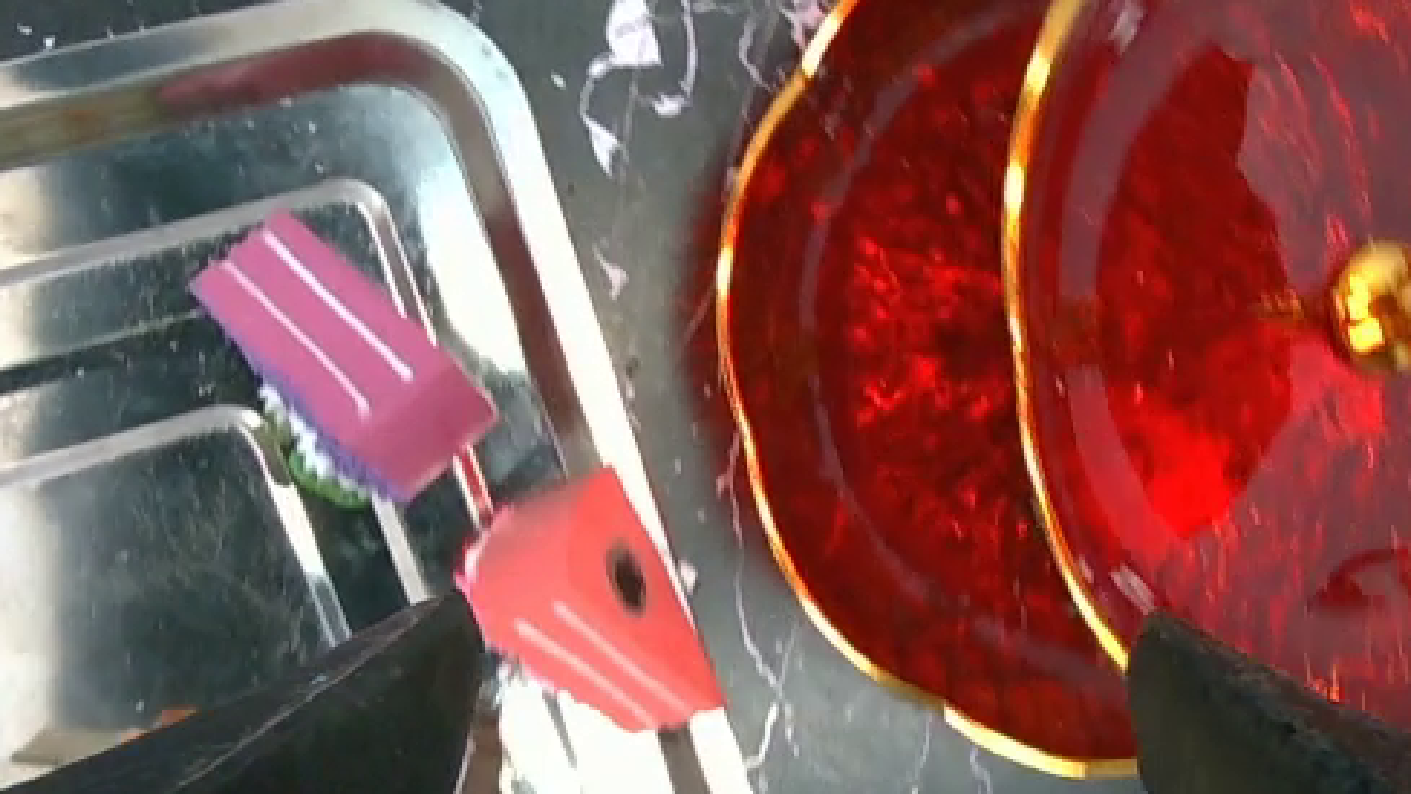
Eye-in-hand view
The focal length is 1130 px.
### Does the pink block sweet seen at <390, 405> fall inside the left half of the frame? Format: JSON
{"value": "yes"}

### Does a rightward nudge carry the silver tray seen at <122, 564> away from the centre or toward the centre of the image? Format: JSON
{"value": "toward the centre"}

